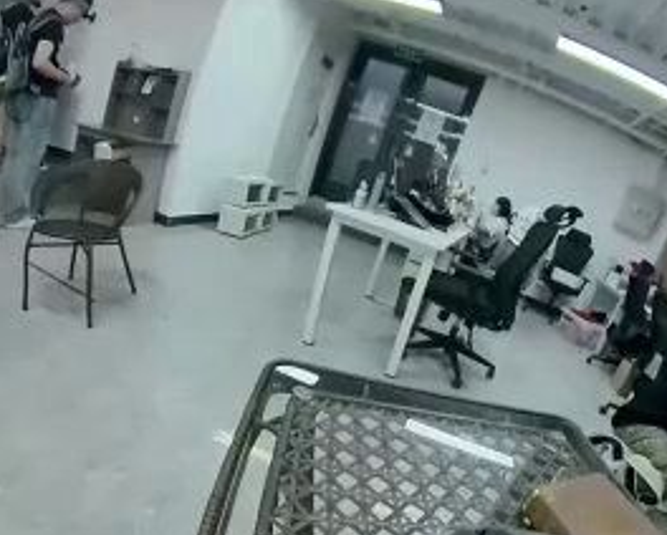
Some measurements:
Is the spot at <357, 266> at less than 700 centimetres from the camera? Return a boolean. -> true
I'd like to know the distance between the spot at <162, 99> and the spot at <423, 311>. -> Around 2803 millimetres, point to point.
